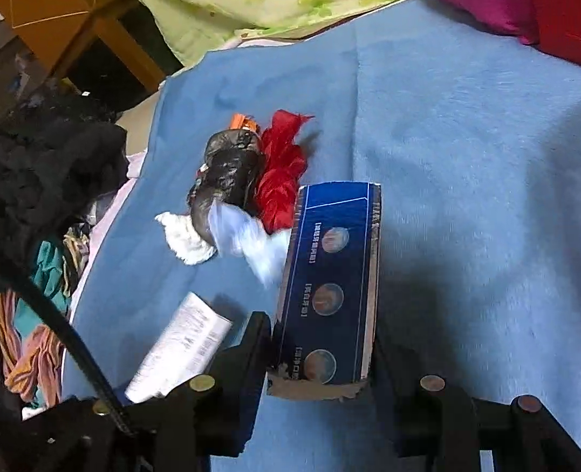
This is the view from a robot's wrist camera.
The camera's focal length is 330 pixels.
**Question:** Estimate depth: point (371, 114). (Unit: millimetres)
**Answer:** Approx. 314 mm.

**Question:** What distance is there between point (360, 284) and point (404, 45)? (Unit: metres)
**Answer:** Approx. 0.40 m.

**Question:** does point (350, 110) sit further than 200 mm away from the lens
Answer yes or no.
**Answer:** Yes.

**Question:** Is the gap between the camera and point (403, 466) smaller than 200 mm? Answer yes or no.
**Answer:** Yes.

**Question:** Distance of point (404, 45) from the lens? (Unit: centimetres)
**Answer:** Approx. 38 cm.

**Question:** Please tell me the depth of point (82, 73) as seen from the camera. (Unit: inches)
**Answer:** Approx. 36 in.

